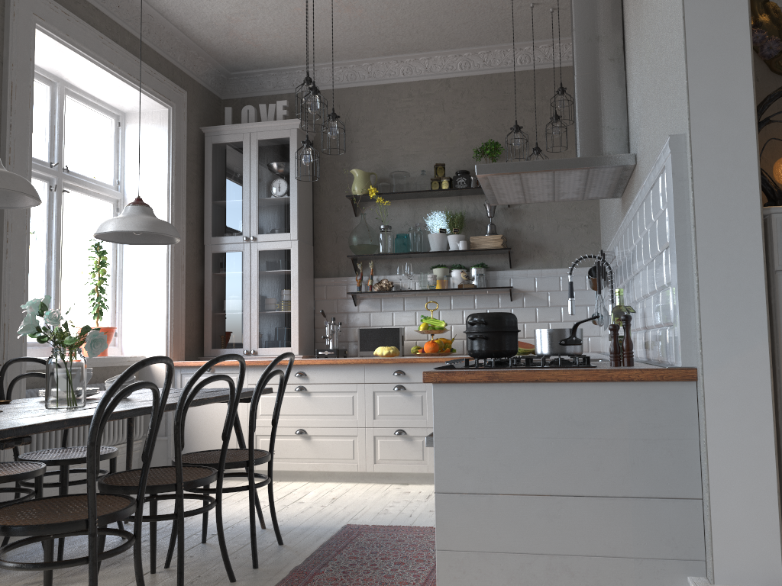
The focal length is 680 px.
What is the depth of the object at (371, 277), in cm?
548.2
